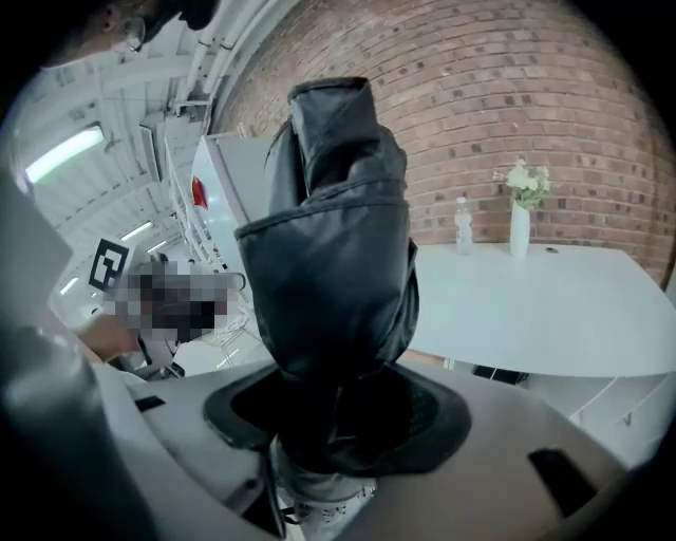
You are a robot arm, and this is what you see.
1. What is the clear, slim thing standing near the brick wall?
A clear plastic bottle.
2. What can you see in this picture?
A black fabric-covered object in front of the camera, a white table with a clear bottle and a vase of flowers, a brick wall, ceiling lights and a black-and-white square marker.
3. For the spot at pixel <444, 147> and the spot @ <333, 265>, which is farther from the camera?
The spot at pixel <444, 147>.
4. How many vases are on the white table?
Just one.
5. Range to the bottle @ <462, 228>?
0.489 m.
